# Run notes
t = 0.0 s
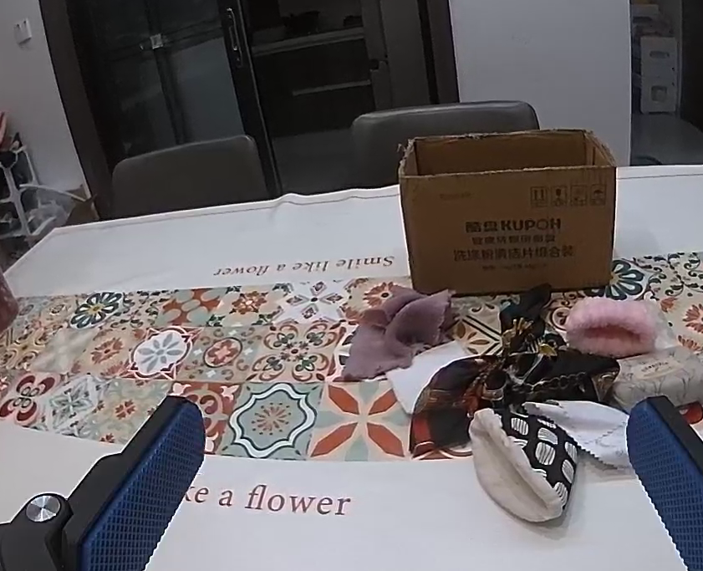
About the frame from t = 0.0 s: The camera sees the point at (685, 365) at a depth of 390 millimeters.
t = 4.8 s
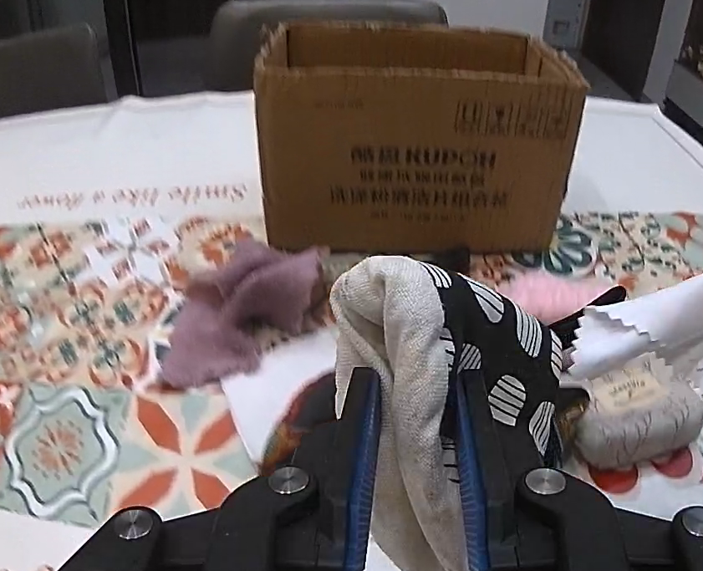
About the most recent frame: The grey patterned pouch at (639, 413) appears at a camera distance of 262 millimeters.
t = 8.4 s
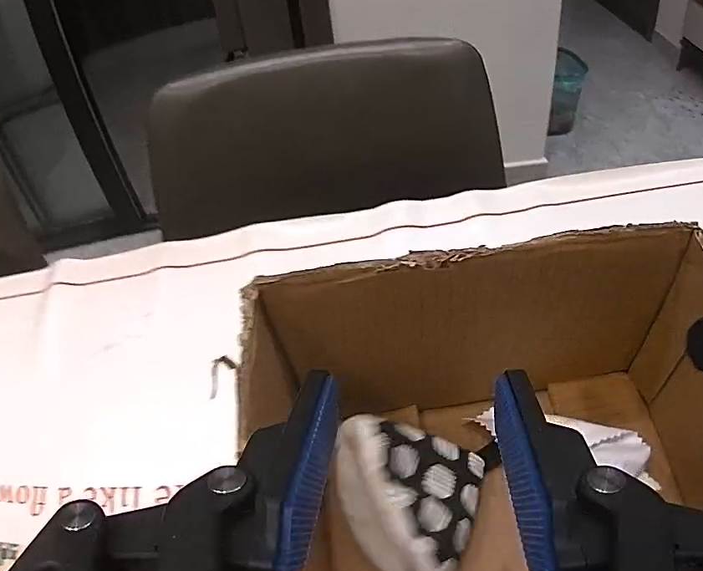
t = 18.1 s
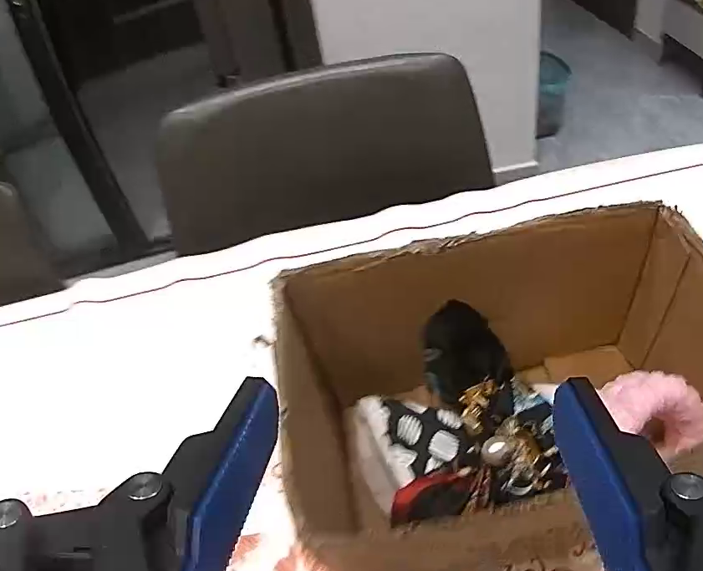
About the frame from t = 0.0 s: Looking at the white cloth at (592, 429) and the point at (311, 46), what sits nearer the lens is the white cloth at (592, 429).
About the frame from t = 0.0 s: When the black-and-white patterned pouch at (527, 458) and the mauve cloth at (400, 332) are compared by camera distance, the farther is the mauve cloth.
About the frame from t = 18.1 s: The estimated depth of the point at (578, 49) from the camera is 2240 millimeters.
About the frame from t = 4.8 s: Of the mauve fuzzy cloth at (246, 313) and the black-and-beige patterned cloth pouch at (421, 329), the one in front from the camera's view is the black-and-beige patterned cloth pouch.
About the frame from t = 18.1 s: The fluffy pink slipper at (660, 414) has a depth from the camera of 245 millimeters.
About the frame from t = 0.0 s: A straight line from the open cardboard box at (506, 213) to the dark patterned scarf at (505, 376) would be 182 millimeters long.
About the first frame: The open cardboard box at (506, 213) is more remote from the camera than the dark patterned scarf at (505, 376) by 91 millimeters.
